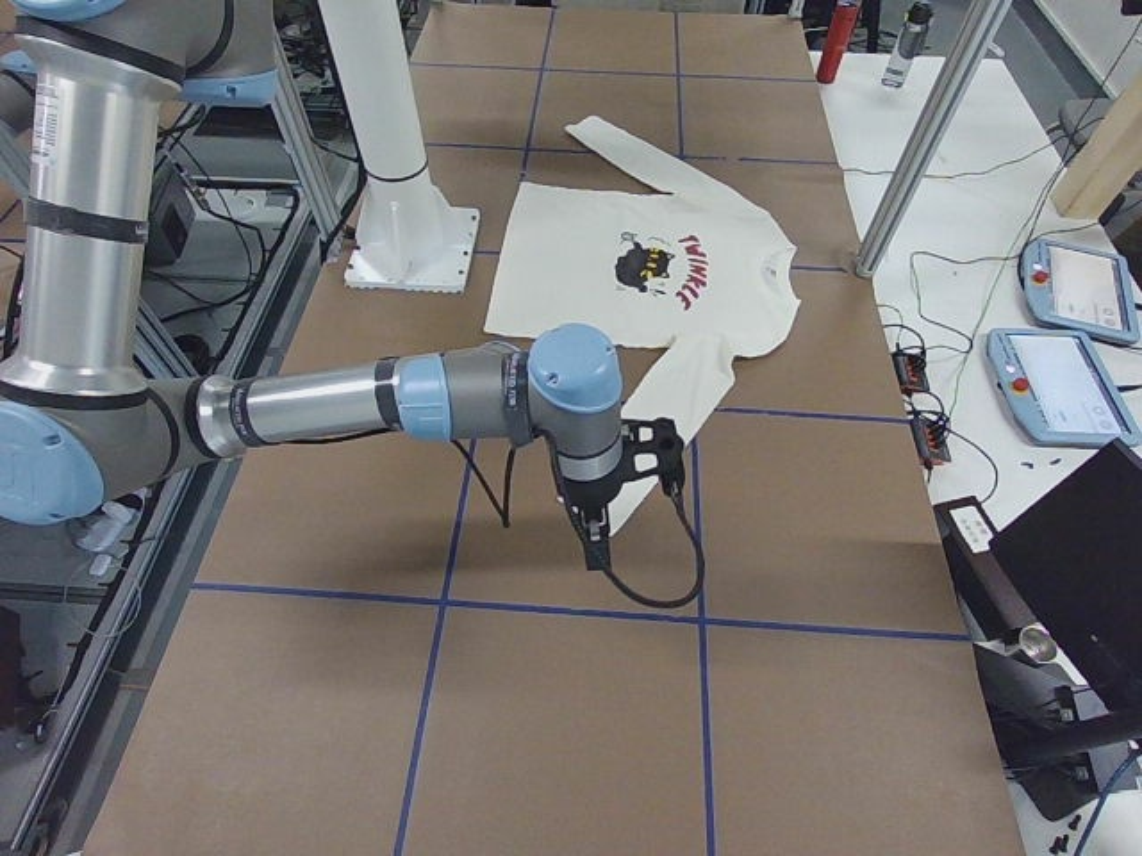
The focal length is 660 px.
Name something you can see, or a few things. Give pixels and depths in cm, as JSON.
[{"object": "black monitor stand", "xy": [1050, 612], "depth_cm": 94.1}, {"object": "clear water bottle", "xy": [909, 43], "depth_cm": 198.5}, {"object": "aluminium frame post", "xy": [978, 34], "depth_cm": 101.8}, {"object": "red bottle", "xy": [839, 34], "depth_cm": 197.1}, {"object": "wooden beam", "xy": [1101, 170], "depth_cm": 161.2}]
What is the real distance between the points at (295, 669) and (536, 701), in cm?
35.5
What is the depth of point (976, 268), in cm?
162.0
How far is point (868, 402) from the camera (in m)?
1.25
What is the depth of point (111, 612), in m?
1.74
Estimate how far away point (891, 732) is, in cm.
91.7
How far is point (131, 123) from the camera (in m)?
0.55
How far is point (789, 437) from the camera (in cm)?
120.1
